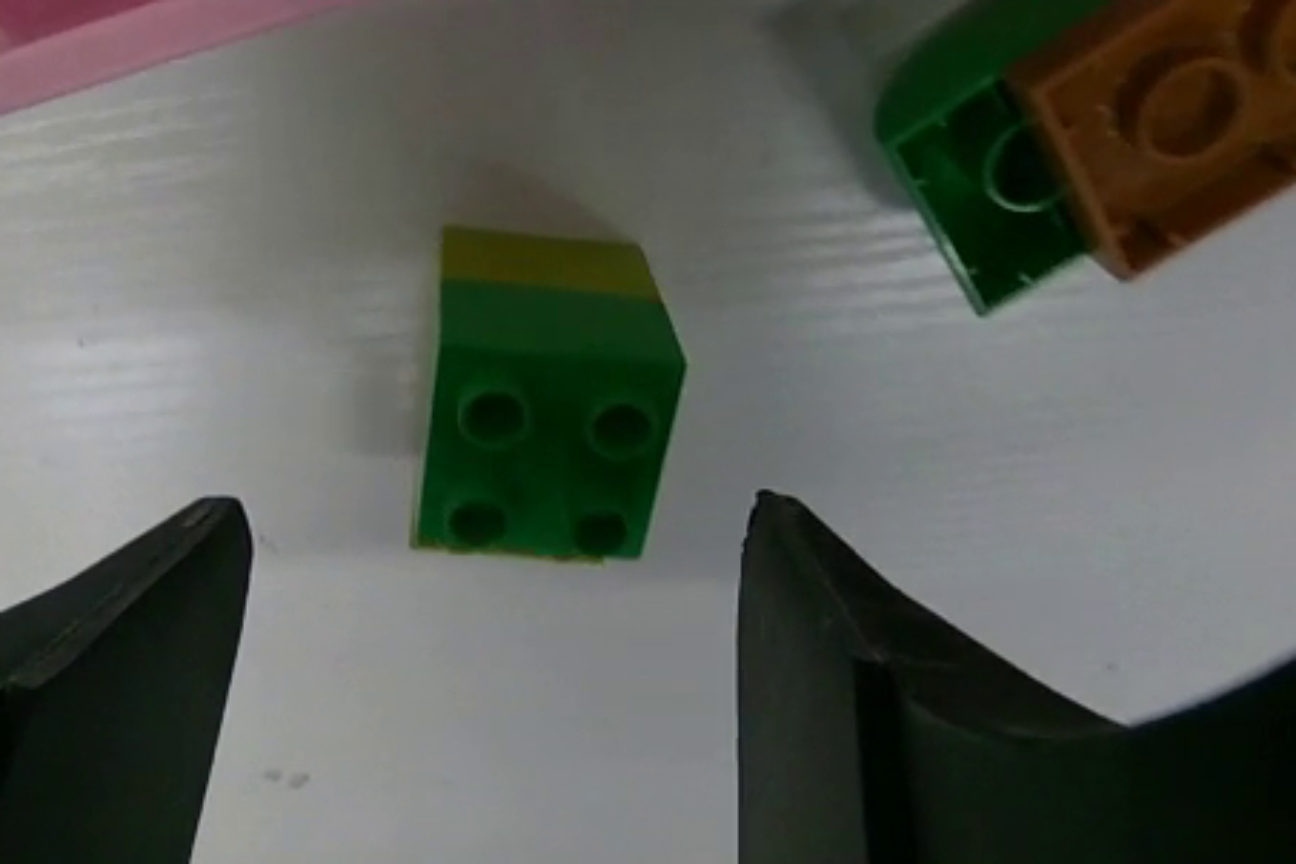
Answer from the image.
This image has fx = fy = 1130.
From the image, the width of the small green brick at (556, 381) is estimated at 3cm.
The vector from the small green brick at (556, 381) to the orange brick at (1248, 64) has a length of 9cm.
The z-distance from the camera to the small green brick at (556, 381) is 14cm.
